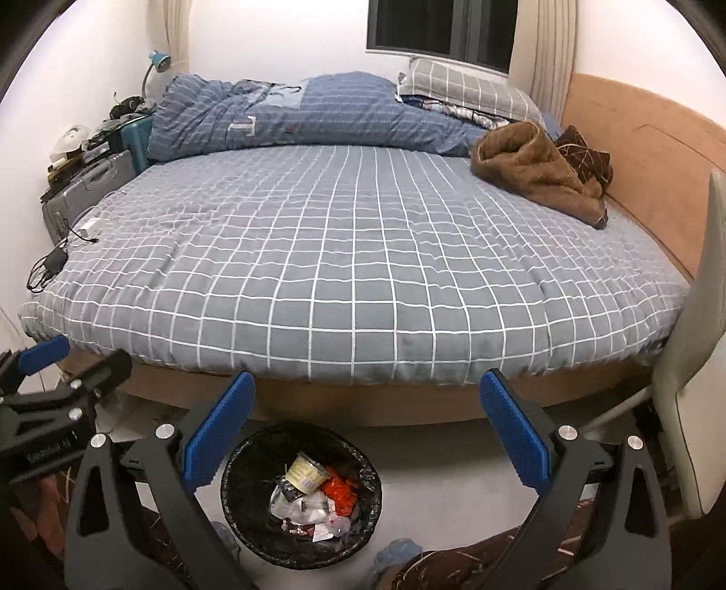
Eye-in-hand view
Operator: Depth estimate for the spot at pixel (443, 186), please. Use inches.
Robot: 27.0 in
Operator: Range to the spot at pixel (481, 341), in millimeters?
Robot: 326 mm
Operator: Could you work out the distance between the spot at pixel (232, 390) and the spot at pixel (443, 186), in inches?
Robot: 28.4 in
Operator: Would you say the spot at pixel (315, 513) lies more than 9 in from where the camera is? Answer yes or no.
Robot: Yes
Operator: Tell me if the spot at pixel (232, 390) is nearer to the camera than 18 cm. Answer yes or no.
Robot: Yes
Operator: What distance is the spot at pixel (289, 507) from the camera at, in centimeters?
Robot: 46.1 cm
